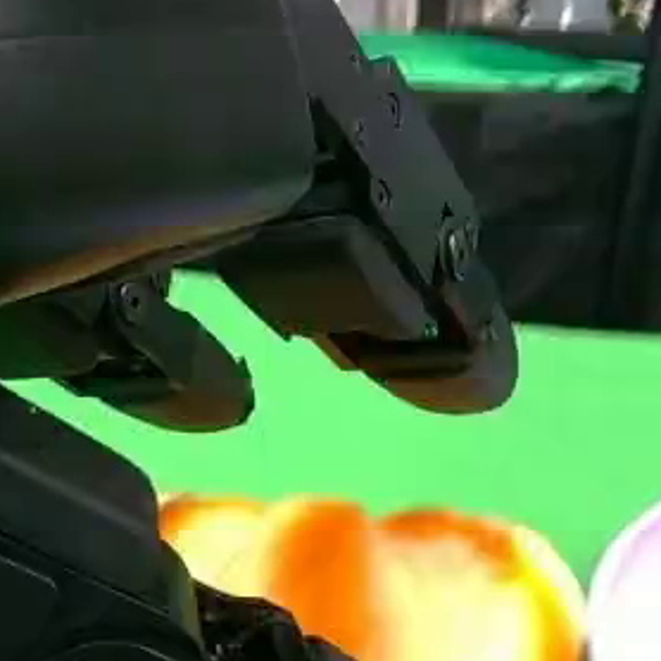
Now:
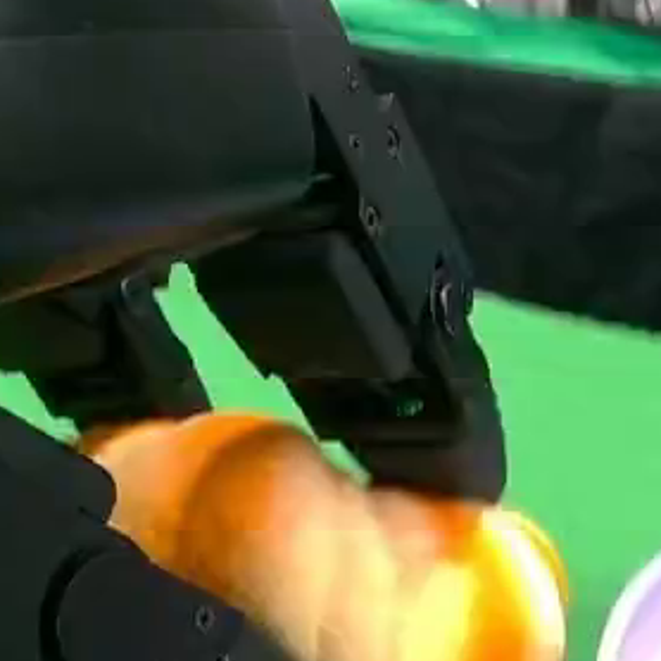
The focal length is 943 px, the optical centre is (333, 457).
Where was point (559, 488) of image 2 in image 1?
[510, 480]
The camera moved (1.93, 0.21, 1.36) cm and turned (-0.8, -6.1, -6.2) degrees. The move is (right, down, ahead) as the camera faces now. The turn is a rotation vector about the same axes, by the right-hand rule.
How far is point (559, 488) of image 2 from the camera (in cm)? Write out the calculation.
Same point in image 1: (510, 480)
Lens distortion: small
Without the rotation = (510, 480) rotated by (0.8, 6.1, 6.2) degrees = (613, 492)
Parallax in x = 613 - 559 = 54 px
Pixels from centre = 613 - 333 = 280 px
Depth = (focal length × move right - pixels from centre × move ahead) / parallax = (943 × 1.93 - 280 × 1.36) / 54 = (1819.99 - 380.8) / 54 = 1439.19 / 54 = 26.7 cm
